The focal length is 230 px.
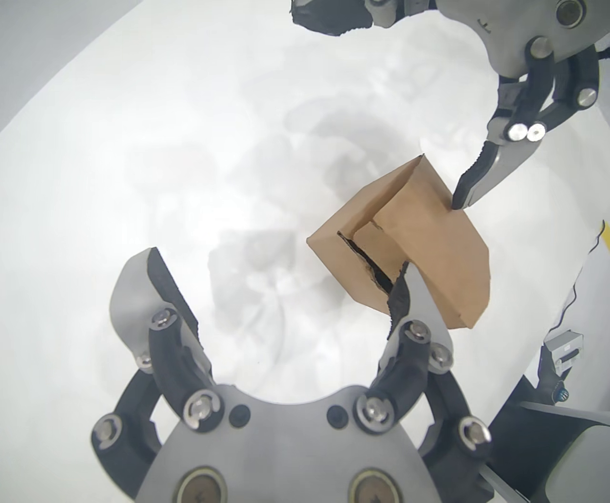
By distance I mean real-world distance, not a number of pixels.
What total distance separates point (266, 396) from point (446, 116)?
34.9 centimetres

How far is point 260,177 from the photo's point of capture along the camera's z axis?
0.676 ft

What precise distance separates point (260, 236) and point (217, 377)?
0.437 feet

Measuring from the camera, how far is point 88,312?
0.592ft

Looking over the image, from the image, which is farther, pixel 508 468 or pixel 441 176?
pixel 508 468

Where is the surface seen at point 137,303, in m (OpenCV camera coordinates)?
(-0.050, 0.016, 0.072)

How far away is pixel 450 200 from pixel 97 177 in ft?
0.865

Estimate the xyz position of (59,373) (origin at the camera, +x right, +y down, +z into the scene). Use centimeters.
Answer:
(-19.6, 10.0, 17.6)

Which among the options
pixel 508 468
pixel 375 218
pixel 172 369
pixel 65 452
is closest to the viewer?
pixel 172 369

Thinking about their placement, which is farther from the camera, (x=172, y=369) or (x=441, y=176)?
(x=441, y=176)

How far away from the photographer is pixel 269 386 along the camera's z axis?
21.1cm

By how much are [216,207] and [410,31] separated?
0.288 m

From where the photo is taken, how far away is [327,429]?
5.6 centimetres

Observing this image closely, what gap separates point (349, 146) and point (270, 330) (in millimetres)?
192

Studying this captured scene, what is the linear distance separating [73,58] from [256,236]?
0.220 m

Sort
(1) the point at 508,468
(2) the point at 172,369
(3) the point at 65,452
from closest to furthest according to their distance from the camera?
(2) the point at 172,369 < (3) the point at 65,452 < (1) the point at 508,468

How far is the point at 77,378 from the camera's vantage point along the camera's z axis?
0.179 metres

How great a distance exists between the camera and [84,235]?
0.179 m

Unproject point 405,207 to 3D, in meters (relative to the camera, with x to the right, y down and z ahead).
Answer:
(0.061, -0.025, 0.121)

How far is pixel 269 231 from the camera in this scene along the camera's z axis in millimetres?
209

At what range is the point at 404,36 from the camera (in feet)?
0.761

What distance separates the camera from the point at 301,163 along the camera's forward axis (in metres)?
0.213
